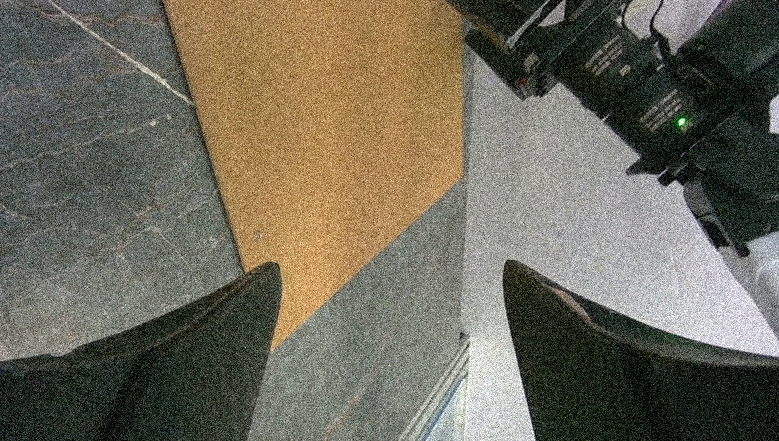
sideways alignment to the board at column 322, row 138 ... Left by 0.044 m
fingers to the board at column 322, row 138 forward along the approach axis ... 0.121 m
